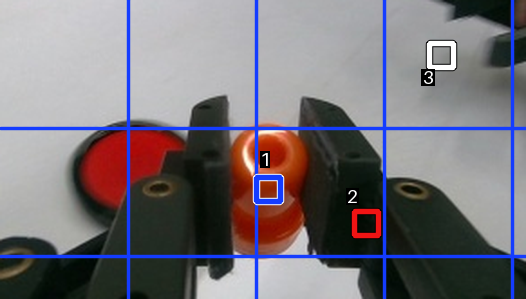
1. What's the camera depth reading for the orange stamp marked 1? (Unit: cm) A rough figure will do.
I'd say 10 centimetres.
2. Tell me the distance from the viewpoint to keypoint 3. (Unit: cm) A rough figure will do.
The depth is 38 centimetres.
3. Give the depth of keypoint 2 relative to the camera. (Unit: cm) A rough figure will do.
That's 8 centimetres.
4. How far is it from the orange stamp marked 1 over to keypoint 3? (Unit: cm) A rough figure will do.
Around 34 centimetres, point to point.
